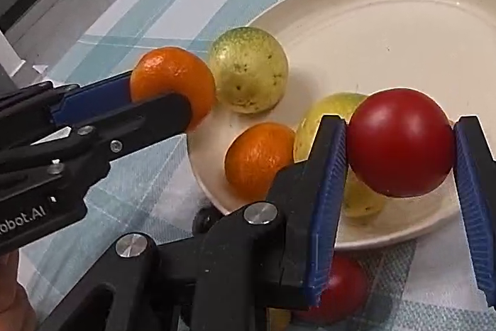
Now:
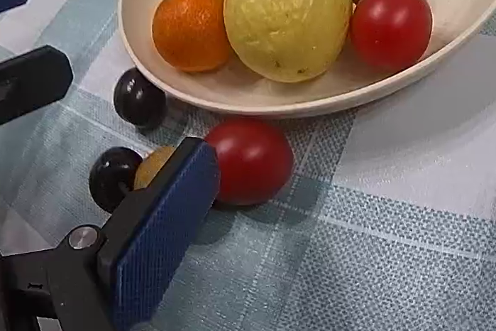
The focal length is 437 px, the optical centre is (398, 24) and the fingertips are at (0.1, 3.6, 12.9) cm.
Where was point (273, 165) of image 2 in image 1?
[348, 288]
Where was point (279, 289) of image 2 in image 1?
out of view
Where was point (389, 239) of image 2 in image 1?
out of view
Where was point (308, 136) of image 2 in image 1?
[377, 263]
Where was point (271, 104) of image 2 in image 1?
[340, 235]
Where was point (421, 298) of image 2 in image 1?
out of view
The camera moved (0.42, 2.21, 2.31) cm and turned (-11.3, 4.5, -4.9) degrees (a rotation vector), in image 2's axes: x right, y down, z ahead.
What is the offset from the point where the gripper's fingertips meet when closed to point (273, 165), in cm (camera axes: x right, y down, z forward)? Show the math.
Match in image 1: (348, 288)
Lens distortion: large, but it mostly cancels out here
Without the rotation = (348, 288) rotated by (11.3, -4.5, 4.9) degrees = (302, 178)
Disparity in x = 302 - 273 = 29 px
Pixels from centre = 302 - 398 = -96 px
Depth = (focal length * move right - pixels from centre * move ahead) / disparity = (437 * 0.42 - (-96) * 2.31) / 29 = (183.54 - (-221.76)) / 29 = 405.3 / 29 = 14.0 cm
Right of the camera ≈ -4.3 cm
Down from the camera ≈ 4.8 cm
From the fingertips = (right, down, depth) - fingertips = (-4.3, 4.8, 14.0) - (0.1, 3.6, 12.9) = (-4.4, 1.2, 1.1) cm
Between the fingers? maybe
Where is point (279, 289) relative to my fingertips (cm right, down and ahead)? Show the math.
Match in image 1: out of view, so can't triangulate
Depth ≈ 12.3 cm
Right of the camera ≈ -4.0 cm
Down from the camera ≈ 8.9 cm
From the fingertips = (right, down, depth) - fingertips = (-4.0, 8.9, 12.3) - (0.1, 3.6, 12.9) = (-4.1, 5.3, -0.6) cm
Between the fingers? no
